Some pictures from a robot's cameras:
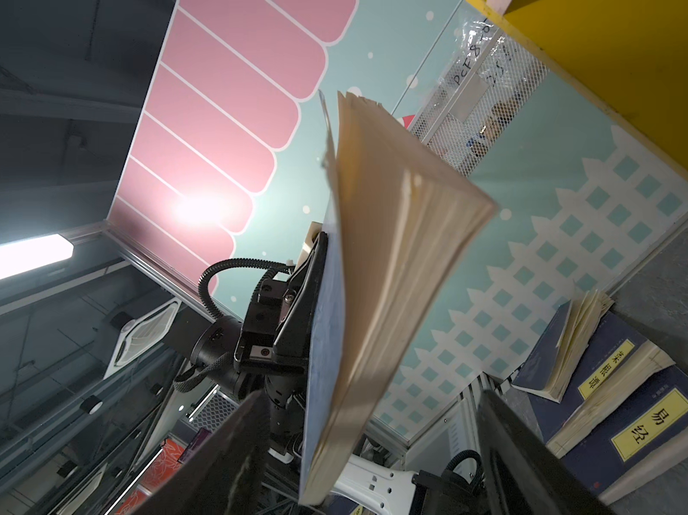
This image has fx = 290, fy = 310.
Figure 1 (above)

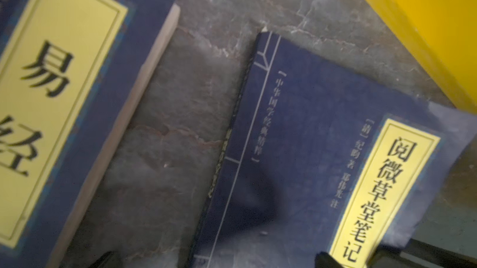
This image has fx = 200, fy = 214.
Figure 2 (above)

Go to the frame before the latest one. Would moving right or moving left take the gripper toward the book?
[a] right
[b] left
[a] right

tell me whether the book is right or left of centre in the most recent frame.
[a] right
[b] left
[b] left

